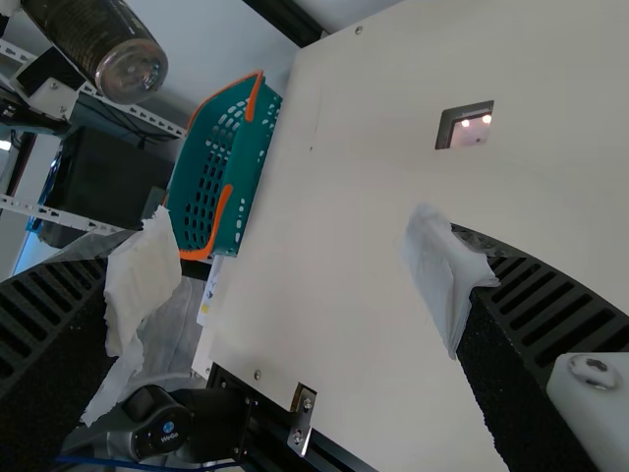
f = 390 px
Input: How far away does the spot at pixel (346, 365) sit from the point where this was shot? A rough figure will do. Answer in a sentence.
Output: The range from the camera to the spot at pixel (346, 365) is 456 mm.
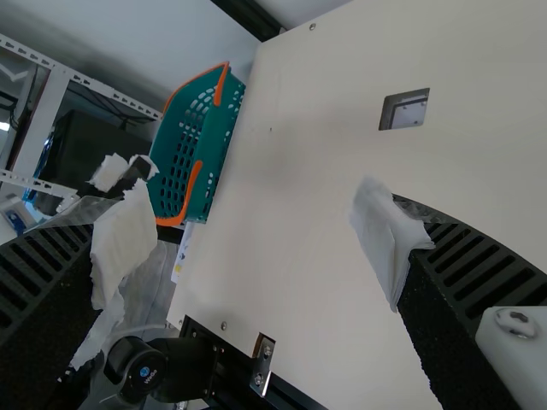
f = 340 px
Input: How far away does the spot at pixel (306, 344) sit from the point where this was shot? A rough figure will do. Answer in a sentence.
Output: The range from the camera to the spot at pixel (306, 344) is 438 mm.
